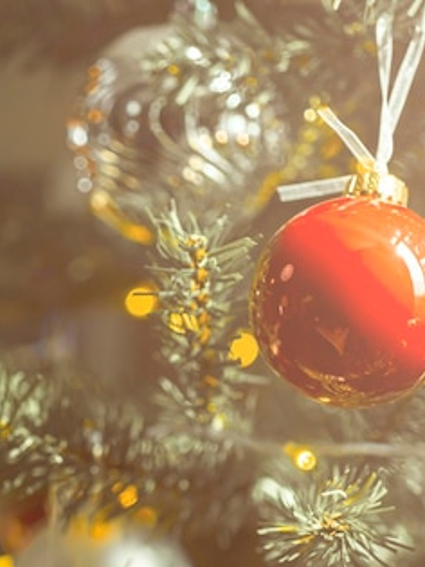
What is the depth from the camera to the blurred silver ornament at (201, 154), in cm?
62.7
